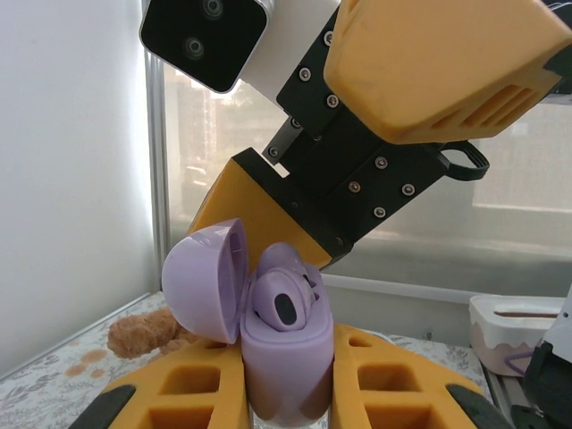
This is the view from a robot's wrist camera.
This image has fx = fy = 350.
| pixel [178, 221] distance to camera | 917 millimeters |
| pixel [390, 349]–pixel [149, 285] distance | 935 millimeters |
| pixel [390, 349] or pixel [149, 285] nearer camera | pixel [390, 349] |
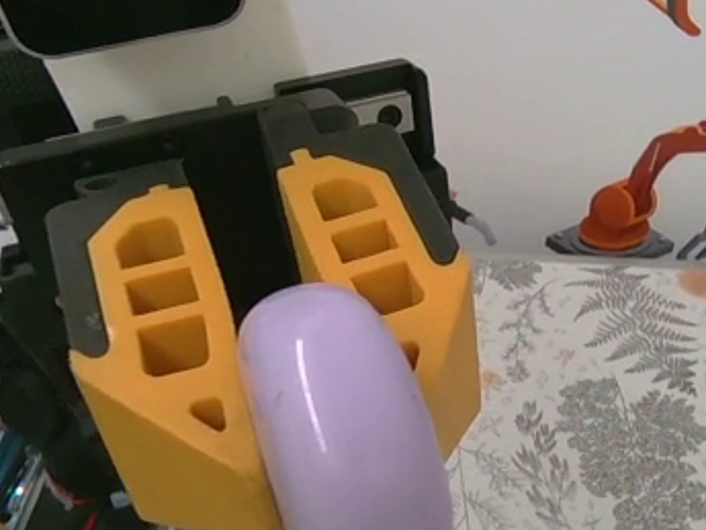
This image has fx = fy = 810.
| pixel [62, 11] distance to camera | 151 millimeters |
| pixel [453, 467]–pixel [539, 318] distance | 167 millimeters |
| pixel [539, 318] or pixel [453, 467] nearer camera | pixel [453, 467] |
